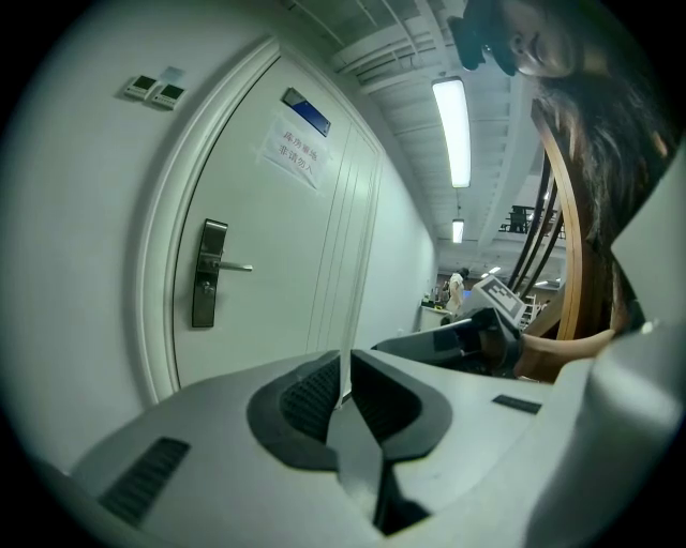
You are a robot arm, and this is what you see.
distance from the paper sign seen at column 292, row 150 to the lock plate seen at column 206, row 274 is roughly 0.57 metres
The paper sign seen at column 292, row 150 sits 0.56 metres from the camera.
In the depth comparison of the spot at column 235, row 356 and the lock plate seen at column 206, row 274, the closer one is the lock plate seen at column 206, row 274.
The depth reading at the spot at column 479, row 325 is 0.13 metres.
